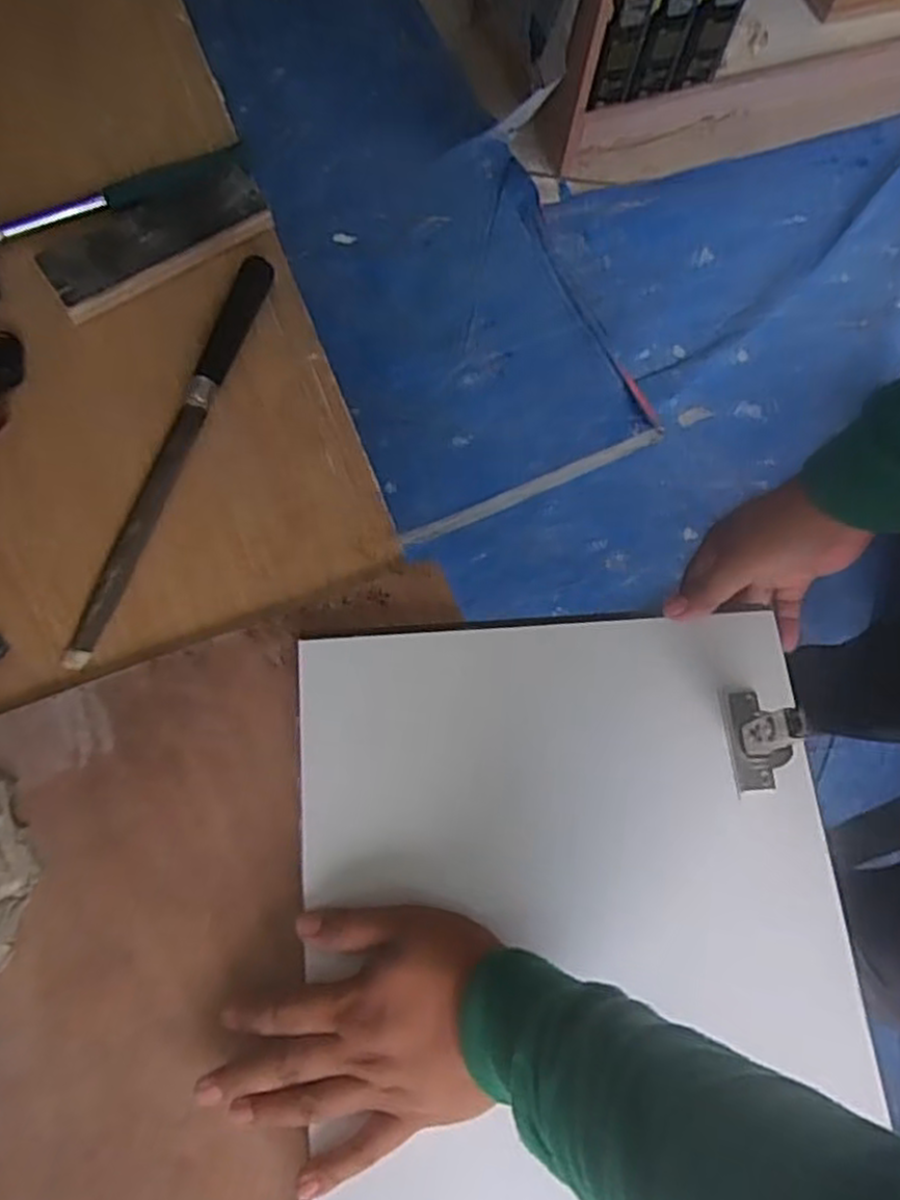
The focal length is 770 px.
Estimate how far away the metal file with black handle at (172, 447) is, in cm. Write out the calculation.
Endpoints: (265, 259), (67, 668)
Physical span: about 32.3 cm
Apparent span = sqrt((265 - 67)^2 + (668 - 259)^2) = 454 px
Distance from the camera = focal length * physical span / apparent span = 770 * 32.3 / 454 = 54.8 cm
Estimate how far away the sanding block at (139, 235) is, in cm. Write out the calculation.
Endpoints: (50, 288), (256, 184)
Physical span: about 18.0 cm
Apparent span = sqrt((256 - 50)^2 + (288 - 184)^2) = 231 px
Distance from the camera = focal length * physical span / apparent span = 770 * 18.0 / 231 = 60.0 cm
